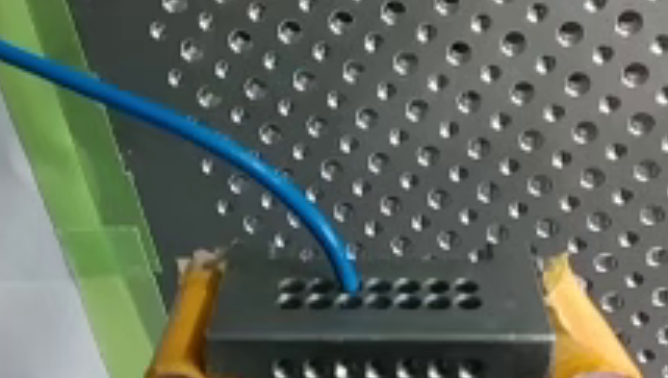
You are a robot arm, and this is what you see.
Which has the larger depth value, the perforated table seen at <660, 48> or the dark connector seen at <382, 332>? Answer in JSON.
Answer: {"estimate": "perforated table"}
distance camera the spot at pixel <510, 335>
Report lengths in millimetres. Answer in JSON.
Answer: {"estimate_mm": 109}
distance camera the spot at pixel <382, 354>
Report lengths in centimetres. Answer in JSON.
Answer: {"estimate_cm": 11.1}
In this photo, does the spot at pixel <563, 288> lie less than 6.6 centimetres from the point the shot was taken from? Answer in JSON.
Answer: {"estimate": false}
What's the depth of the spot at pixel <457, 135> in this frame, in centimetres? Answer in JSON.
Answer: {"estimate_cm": 36.0}
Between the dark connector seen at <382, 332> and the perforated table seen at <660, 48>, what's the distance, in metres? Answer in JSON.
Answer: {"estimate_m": 0.256}
